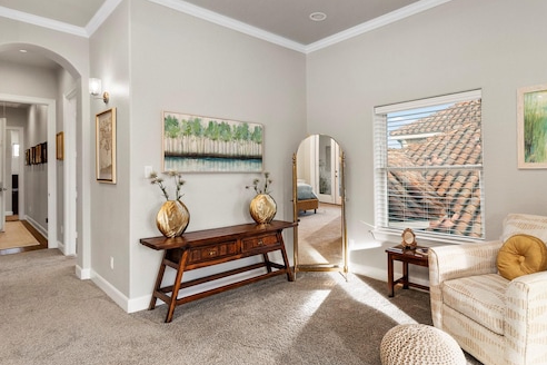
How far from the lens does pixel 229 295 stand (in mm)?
3615

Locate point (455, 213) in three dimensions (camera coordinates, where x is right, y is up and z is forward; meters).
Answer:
(1.76, -0.30, 3.30)

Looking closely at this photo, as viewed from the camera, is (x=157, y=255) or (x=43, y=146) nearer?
(x=157, y=255)

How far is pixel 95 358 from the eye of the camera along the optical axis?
251 centimetres

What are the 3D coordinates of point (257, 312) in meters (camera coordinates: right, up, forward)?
(-0.13, -1.13, 3.16)

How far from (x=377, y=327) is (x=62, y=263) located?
432 cm

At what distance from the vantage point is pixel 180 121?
3.55m

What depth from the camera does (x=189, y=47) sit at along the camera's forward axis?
11.9 feet

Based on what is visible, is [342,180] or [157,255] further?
[342,180]

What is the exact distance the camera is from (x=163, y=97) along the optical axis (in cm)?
346

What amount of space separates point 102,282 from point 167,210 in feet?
4.44

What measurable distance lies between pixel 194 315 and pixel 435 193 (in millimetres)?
2548

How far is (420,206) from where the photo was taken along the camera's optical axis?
359 cm

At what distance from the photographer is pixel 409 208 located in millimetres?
3696

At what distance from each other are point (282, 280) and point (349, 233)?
0.98m

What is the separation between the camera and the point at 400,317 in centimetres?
289

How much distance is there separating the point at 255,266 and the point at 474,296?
2215mm

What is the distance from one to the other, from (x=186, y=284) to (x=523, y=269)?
2.67 metres

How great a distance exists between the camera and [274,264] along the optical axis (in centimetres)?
401

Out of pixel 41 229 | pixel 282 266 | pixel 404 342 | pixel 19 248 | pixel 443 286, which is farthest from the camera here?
pixel 41 229

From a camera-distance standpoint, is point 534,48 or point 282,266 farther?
point 282,266

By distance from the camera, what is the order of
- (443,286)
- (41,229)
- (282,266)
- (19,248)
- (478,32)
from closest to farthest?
(443,286) < (478,32) < (282,266) < (19,248) < (41,229)

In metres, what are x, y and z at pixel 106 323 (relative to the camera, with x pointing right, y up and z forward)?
(-1.36, -1.15, 3.07)
